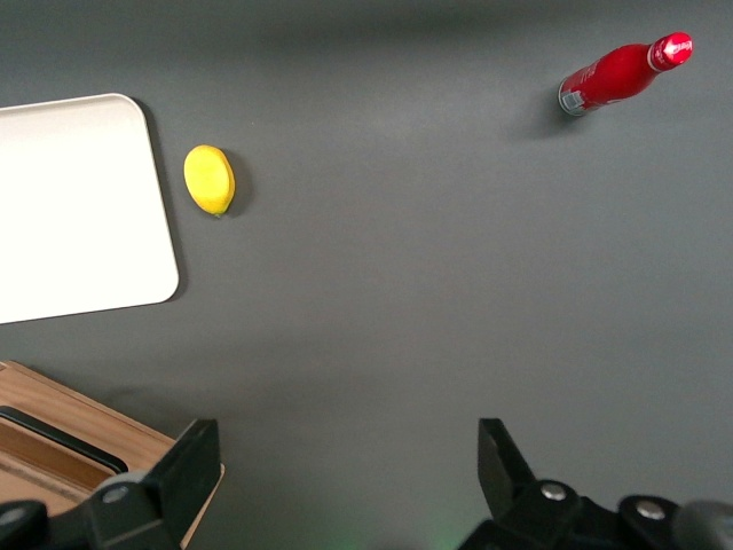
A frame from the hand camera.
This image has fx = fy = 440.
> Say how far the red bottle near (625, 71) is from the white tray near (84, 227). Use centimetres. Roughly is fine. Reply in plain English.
Measured point to point, the red bottle near (625, 71) and the white tray near (84, 227) are 66 cm apart.
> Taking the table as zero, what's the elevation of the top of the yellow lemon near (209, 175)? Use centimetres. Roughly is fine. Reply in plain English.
The top of the yellow lemon near (209, 175) is 4 cm above the table.
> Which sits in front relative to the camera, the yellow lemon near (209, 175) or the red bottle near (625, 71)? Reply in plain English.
Of the yellow lemon near (209, 175) and the red bottle near (625, 71), the one in front from the camera's view is the red bottle.
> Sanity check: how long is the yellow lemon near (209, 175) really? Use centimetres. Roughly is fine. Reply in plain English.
From one end to the other, the yellow lemon near (209, 175) is roughly 8 cm.
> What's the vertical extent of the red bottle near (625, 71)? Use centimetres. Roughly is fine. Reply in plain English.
The red bottle near (625, 71) stands 19 cm high.
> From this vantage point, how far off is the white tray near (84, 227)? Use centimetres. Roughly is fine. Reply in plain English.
The camera depth at the white tray near (84, 227) is 58 cm.
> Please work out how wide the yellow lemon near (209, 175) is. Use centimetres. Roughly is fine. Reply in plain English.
The span of the yellow lemon near (209, 175) from edge to edge is 6 cm.
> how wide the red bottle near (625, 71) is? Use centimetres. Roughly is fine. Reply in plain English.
From the image, the width of the red bottle near (625, 71) is estimated at 5 cm.
